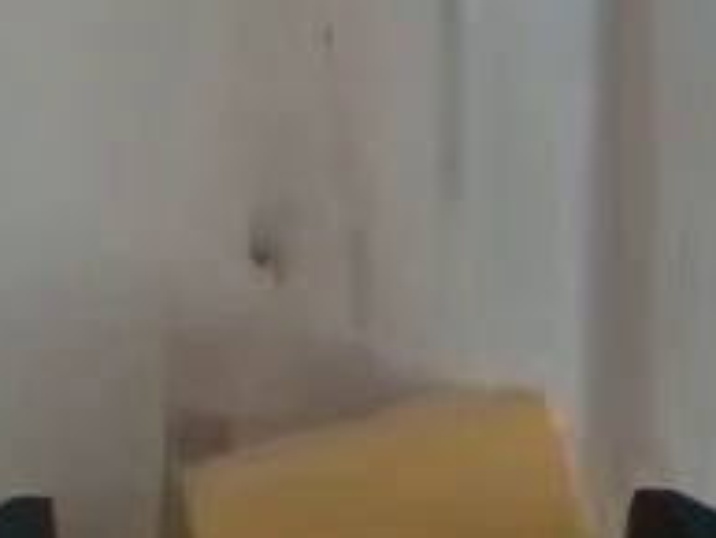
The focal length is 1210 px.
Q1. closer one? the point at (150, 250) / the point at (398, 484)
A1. The point at (398, 484).

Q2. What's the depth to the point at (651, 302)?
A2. 13.2 centimeters.

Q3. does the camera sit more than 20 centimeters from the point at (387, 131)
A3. No.

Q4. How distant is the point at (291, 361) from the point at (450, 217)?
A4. 2.3 centimeters.

